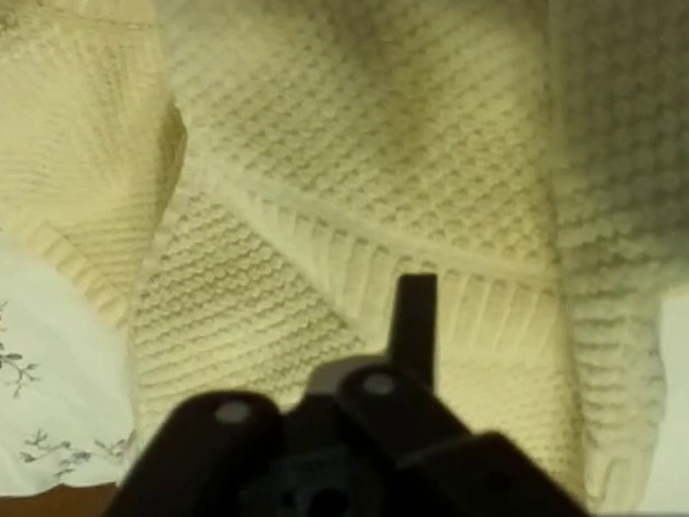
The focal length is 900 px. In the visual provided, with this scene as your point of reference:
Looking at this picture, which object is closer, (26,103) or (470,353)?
(470,353)

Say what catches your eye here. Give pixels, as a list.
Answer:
- towel (611, 341)

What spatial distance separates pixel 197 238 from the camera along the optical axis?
0.262m

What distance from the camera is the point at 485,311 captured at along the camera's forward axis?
20.6 centimetres

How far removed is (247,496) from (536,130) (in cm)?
10.8

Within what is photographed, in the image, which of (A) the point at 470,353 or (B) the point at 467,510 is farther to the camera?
(A) the point at 470,353

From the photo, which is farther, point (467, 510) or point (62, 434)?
point (62, 434)

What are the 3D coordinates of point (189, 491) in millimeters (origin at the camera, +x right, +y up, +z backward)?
(-16, -25, -102)

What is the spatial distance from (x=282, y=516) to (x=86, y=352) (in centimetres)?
31.7

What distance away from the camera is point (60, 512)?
5.990 feet

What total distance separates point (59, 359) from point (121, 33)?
0.540 ft

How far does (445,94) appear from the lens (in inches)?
7.63

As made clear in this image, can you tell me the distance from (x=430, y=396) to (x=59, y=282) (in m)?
0.301

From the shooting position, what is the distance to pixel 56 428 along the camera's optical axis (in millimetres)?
449

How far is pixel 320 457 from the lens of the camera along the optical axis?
11.6 centimetres

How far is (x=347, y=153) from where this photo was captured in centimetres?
20.5

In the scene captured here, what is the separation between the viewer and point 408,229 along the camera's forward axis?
0.666 ft

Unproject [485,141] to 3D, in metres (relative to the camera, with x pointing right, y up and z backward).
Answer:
(0.031, 0.026, -0.191)
